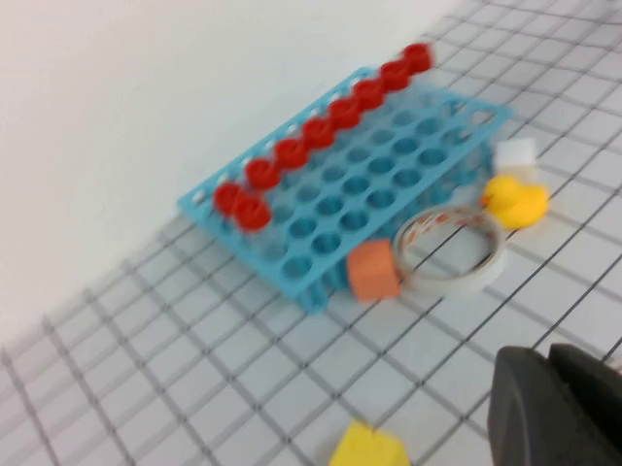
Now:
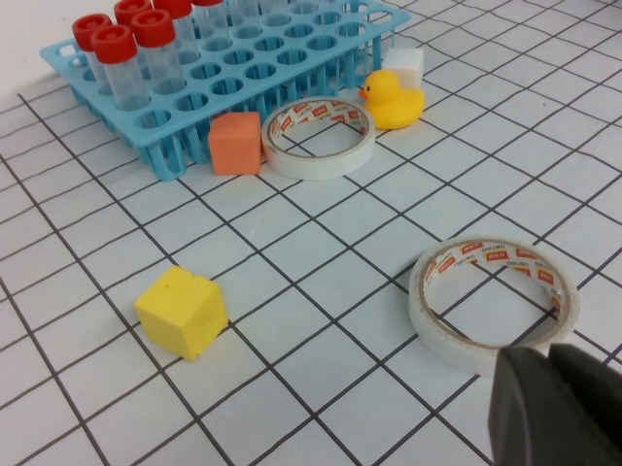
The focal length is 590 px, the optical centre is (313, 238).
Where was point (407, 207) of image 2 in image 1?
[559, 318]
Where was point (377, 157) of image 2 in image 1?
[512, 263]
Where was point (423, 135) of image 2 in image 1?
[553, 230]
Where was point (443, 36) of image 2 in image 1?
[544, 111]
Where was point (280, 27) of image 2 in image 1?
[386, 144]
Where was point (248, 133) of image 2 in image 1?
[384, 266]
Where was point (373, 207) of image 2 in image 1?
[522, 322]
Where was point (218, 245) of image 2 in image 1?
[379, 381]
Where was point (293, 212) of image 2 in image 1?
[441, 337]
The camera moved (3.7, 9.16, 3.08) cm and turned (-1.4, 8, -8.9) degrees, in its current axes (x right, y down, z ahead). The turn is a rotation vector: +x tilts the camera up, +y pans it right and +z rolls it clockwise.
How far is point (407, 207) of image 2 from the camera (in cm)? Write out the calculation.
Same point in image 1: (559, 318)
Lens distortion: small
With the camera's turn undone = (559, 318) rotated by (1.4, -8, 8.9) degrees = (453, 329)
Parallax in y = 329 - 207 = 122 px
Pixels from centre = 329 - 238 = 91 px
Depth = (focal length × move down - pixels from centre × move ahead) / parallax = (590 × 9.16 - 91 × 3.08) / 122 = (5404.4 - 280.28) / 122 = 5124.12 / 122 = 42.0 cm
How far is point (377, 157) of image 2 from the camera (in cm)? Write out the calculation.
Same point in image 1: (512, 263)
Lens distortion: small
With the camera's turn undone = (512, 263) rotated by (1.4, -8, 8.9) degrees = (419, 271)
Parallax in y = 271 - 157 = 114 px
Pixels from centre = 271 - 238 = 33 px
Depth = (focal length × move down - pixels from centre × move ahead) / parallax = (590 × 9.16 - 33 × 3.08) / 114 = (5404.4 - 101.64) / 114 = 5302.76 / 114 = 46.5 cm
